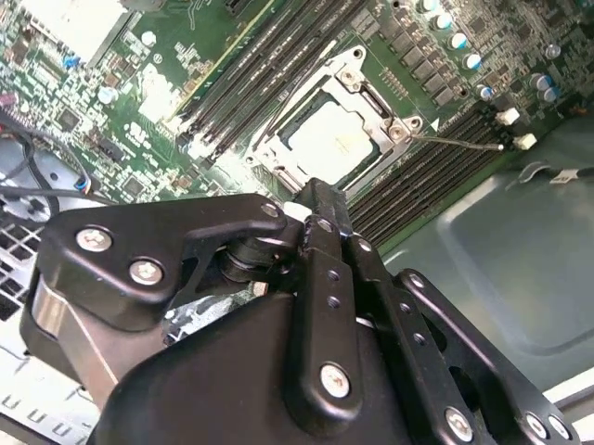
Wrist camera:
Which is closer: point <18, 374>, point <530, 297>?
a) point <530, 297>
b) point <18, 374>
a

Please report the distance between the lens and point <382, 294>.
a) 15 cm
b) 10 cm
b

Estimate the distance that separates point <214, 293> and the thin retention lever at <454, 141>.
a) 10 cm
b) 20 cm
c) 72 cm
d) 37 cm
b

Point <324, 285> or the thin retention lever at <454, 141>: which one is nearer the camera?
a) the thin retention lever at <454, 141>
b) point <324, 285>
b

